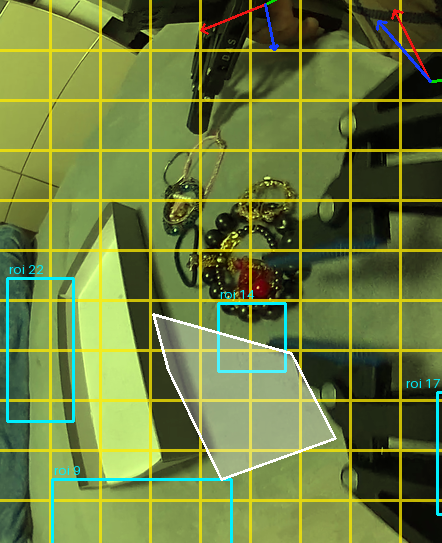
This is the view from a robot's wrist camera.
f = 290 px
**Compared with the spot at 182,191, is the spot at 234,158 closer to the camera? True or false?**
True.

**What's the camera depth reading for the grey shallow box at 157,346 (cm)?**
~20.9 cm.

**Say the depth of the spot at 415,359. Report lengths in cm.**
~10.4 cm.

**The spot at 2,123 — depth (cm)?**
~99.0 cm.

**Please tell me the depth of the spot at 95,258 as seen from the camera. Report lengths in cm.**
~37.9 cm.

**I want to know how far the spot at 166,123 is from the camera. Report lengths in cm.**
~37.2 cm.

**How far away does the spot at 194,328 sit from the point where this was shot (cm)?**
~21.4 cm.

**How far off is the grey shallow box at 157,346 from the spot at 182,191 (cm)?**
~15.3 cm.

